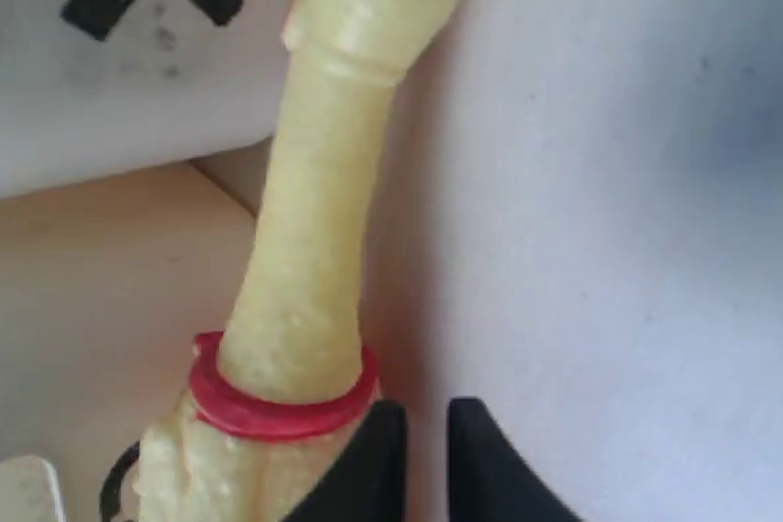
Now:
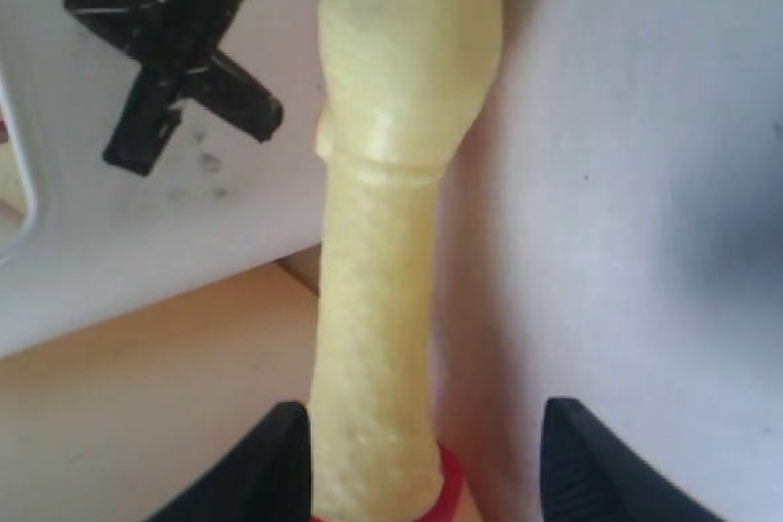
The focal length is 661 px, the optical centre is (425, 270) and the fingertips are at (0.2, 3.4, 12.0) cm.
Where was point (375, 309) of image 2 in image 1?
[324, 199]
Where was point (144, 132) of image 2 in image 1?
out of view
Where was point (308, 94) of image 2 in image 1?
out of view
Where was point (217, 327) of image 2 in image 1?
[139, 220]
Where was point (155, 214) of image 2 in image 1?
[107, 83]
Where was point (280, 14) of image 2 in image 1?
out of view
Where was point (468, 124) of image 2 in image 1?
[436, 30]
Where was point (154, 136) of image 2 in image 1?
[114, 0]
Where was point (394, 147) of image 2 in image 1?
[366, 40]
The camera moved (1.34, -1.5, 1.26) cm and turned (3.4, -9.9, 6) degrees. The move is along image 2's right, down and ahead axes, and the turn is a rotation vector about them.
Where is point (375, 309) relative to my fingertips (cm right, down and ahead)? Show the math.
In image 1: (324, 199)
Lens distortion: small
Corrected for the turn = (324, 199) rotated by (-3.4, 9.9, -6) degrees = (434, 244)
Parallax in y = 244 - 309 = -65 px
Pixels from centre = 244 - 270 = -26 px
Depth = (focal length * move down - pixels from centre * move ahead) / parallax = (661 * (-1.5) - (-26) * 1.26) / (-65) = (-991.5 - (-32.76)) / (-65) = -958.74 / (-65) = 14.7 cm
Right of the camera = (x - centre x) * depth / focal length = (375 - 425) * 14.7 / 661 = -1.1 cm
Down from the camera = (y - centre y) * depth / focal length = (309 - 270) * 14.7 / 661 = 0.9 cm
Offset = (right, down, depth) - fingertips = (-1.1, 0.9, 14.7) - (0.2, 3.4, 12.0) = (-1.3, -2.5, 2.7) cm
If I closed now, would that point be between the fingertips? no
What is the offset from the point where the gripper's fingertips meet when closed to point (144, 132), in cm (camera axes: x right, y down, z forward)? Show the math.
In image 1: out of view, so can't triangulate
Depth ~ 15.0 cm
Right of the camera = (x - centre x) * depth / focal length = (144 - 425) * 15.0 / 661 = -6.4 cm
Down from the camera = (y - centre y) * depth / focal length = (132 - 270) * 15.0 / 661 = -3.1 cm
Offset = (right, down, depth) - fingertips = (-6.4, -3.1, 15.0) - (0.2, 3.4, 12.0) = (-6.6, -6.5, 3.0) cm
If I closed now, would that point be between the fingertips? no
